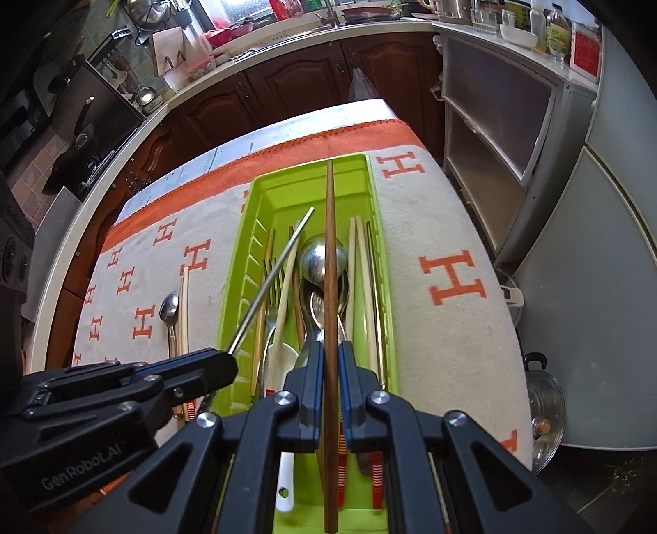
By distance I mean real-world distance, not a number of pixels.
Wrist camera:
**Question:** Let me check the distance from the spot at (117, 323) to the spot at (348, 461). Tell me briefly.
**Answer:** Looks like 35.9 centimeters.

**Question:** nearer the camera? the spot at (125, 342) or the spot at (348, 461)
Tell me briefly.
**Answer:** The nearer one is the spot at (348, 461).

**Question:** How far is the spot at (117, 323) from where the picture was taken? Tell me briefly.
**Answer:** I'd estimate 27.1 centimeters.

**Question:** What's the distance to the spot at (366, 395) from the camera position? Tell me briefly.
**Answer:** Maybe 8.2 centimeters.

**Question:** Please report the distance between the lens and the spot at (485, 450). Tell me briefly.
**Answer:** 5.0 centimeters or so.

